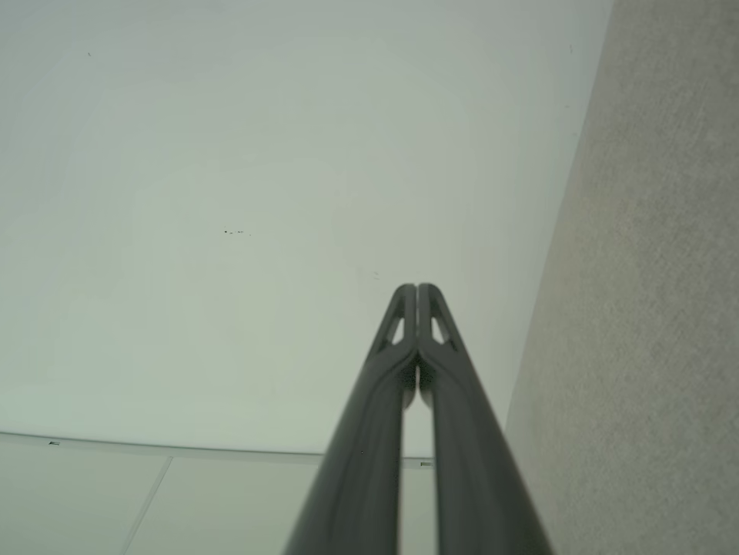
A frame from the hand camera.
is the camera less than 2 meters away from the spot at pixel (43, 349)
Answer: Yes
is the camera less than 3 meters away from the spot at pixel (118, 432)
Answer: Yes
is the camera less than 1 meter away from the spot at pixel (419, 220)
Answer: Yes
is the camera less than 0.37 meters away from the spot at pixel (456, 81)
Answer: No
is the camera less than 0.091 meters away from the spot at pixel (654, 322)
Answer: No
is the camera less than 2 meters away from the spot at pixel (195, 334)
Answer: Yes
